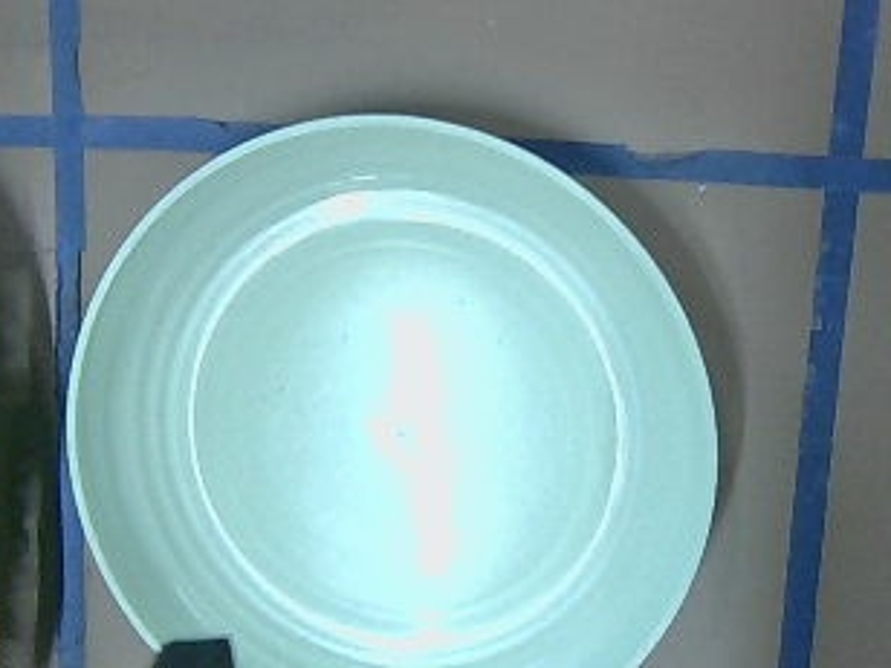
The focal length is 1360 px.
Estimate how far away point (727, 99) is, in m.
0.390
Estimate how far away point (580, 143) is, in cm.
39.9
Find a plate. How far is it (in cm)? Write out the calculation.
Location: (389, 414)
Endpoints: (137, 231), (653, 646)
Size in the image = sqrt((653 - 137)**2 + (646 - 231)**2) = 662 px
Physical size ~ 19.5 cm
Distance = focal length * physical size / size in the image = 1360 * 19.5 / 662 = 40.1 cm
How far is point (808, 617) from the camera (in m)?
0.417
